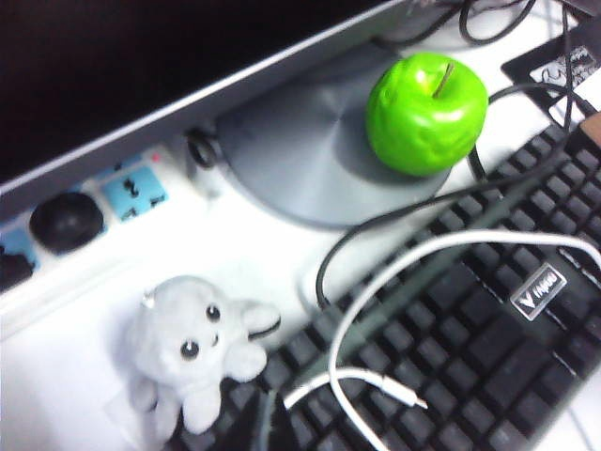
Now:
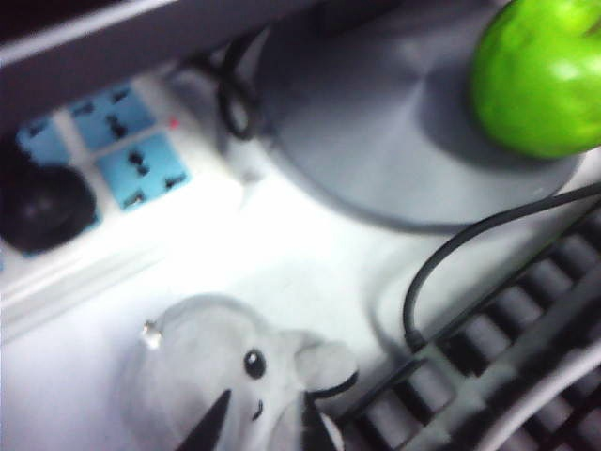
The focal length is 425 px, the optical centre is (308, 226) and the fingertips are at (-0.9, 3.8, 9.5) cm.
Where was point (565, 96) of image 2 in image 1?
[418, 137]
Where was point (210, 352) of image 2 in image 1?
[185, 306]
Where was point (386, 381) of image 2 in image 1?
[302, 328]
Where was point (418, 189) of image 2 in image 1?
[333, 199]
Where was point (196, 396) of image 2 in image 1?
[177, 332]
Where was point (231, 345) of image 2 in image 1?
[198, 302]
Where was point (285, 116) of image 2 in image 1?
[236, 150]
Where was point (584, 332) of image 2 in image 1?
[427, 291]
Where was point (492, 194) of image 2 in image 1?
[381, 201]
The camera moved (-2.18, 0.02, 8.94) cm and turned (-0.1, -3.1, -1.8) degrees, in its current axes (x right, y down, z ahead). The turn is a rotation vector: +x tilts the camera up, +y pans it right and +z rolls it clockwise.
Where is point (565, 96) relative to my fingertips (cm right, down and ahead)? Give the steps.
Match in image 1: (418, 137)
Lens distortion: small
Corrected for the turn = (418, 137) rotated by (0.1, 3.1, 1.8) degrees = (446, 139)
Disparity in x = 446 - 565 = -119 px
Pixels from centre = 446 - 308 = 138 px
Depth = (focal length · move right - pixels from centre · move ahead) / disparity = (425 · (-2.18) - 138 · 8.94) / (-119) = (-926.5 - 1233.72) / (-119) = -2160.22 / (-119) = 18.2 cm
Right of the camera = (x - centre x) · depth / focal length = (565 - 308) · 18.2 / 425 = 11.0 cm
Down from the camera = (y - centre y) · depth / focal length = (96 - 226) · 18.2 / 425 = -5.6 cm
Offset = (right, down, depth) - fingertips = (11.0, -5.6, 18.2) - (-0.9, 3.8, 9.5) = (11.9, -9.4, 8.7) cm
Would the fingertips close on that exact spot? no
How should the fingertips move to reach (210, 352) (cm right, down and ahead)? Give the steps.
Match in image 1: (185, 306)
Lens distortion: small
Corrected for the turn = (185, 306) rotated by (0.1, 3.1, 1.8) degrees = (207, 301)
Disparity in y = 301 - 352 = -51 px
Pixels from centre = 301 - 226 = 75 px
Depth = (focal length · move down - pixels from centre · move ahead) / disparity = (425 · 0.02 - 75 · 8.94) / (-51) = (8.5 - 670.5) / (-51) = -662 / (-51) = 13.0 cm
Right of the camera = (x - centre x) · depth / focal length = (210 - 308) · 13.0 / 425 = -3.0 cm
Down from the camera = (y - centre y) · depth / focal length = (352 - 226) · 13.0 / 425 = 3.9 cm
Offset = (right, down, depth) - fingertips = (-3.0, 3.9, 13.0) - (-0.9, 3.8, 9.5) = (-2.1, 0.1, 3.5) cm
Would the fingertips close on that exact spot? no
